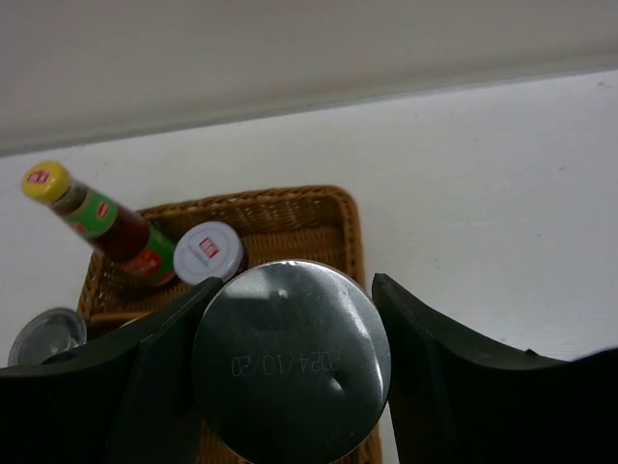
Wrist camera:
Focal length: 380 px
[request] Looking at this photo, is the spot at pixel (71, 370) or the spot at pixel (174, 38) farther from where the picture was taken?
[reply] the spot at pixel (174, 38)
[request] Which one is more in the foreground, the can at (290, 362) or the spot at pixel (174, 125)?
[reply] the can at (290, 362)
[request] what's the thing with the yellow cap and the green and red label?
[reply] It's a bottle of dark reddish sauce.
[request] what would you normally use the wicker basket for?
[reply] It's for holding and organizing small items like jars and bottles.
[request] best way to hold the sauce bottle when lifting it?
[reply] grip around the body, keep upright
